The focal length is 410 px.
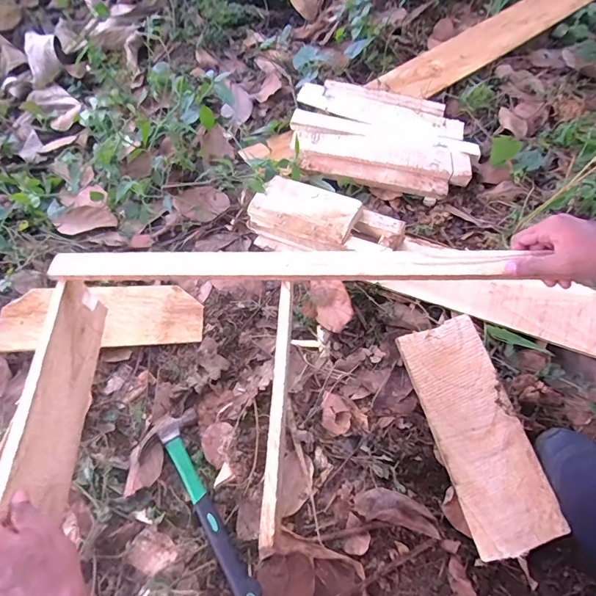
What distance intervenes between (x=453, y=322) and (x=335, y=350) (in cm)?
18.9

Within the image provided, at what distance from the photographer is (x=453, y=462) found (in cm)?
56.7

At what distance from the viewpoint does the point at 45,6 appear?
1.208 meters

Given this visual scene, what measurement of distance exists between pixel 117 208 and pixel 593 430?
0.922 metres

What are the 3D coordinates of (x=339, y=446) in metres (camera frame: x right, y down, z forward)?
(0.060, 0.214, 0.591)

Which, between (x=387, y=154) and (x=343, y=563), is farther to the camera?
(x=387, y=154)

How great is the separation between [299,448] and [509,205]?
0.578 metres

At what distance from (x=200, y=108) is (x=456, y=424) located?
2.424ft

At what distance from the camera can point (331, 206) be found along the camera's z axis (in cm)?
69.9

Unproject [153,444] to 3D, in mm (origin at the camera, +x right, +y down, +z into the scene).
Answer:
(-208, 211, 592)

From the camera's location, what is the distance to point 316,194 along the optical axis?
27.92 inches

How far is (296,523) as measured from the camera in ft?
1.806

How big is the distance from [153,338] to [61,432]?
0.203 meters

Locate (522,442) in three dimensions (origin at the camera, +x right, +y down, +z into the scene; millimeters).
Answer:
(311, 201, 570)

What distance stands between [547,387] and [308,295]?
38.3 cm

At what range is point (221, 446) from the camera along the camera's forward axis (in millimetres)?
589

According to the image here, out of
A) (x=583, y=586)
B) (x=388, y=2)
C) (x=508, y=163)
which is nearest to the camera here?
(x=583, y=586)

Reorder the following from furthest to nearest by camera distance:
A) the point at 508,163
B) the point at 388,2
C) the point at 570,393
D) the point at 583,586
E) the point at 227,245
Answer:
the point at 388,2, the point at 508,163, the point at 227,245, the point at 570,393, the point at 583,586

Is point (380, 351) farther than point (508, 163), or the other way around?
point (508, 163)

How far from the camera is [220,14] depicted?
1117 millimetres

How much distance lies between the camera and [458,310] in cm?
66.4

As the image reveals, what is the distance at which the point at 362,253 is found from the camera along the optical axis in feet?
2.246

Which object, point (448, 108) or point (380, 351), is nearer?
point (380, 351)
